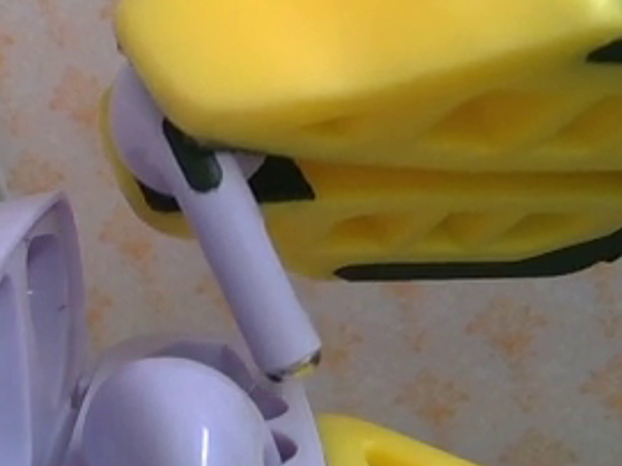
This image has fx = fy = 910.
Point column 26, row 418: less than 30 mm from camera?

no

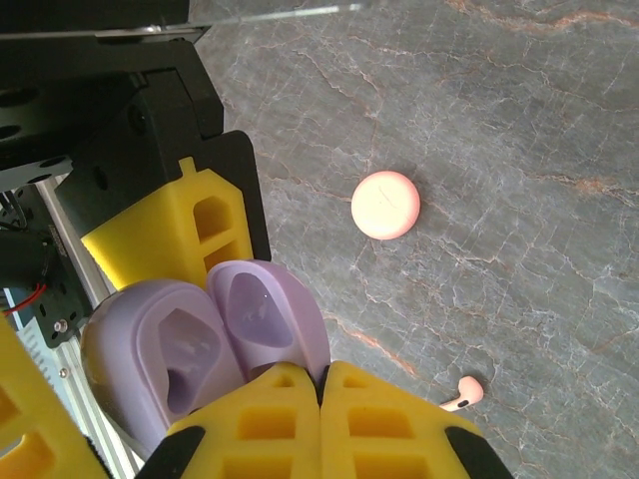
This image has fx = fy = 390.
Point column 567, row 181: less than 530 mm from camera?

yes

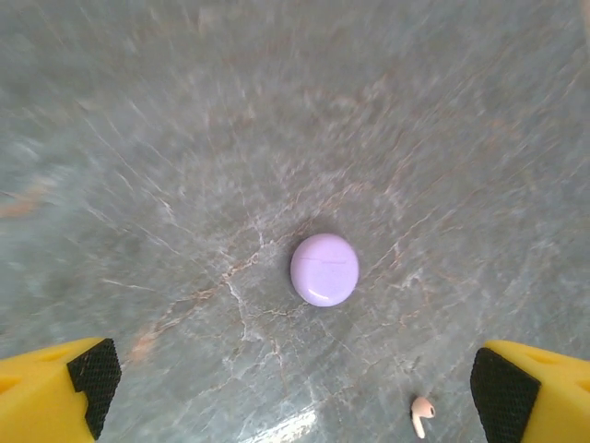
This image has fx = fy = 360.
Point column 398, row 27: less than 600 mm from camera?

yes

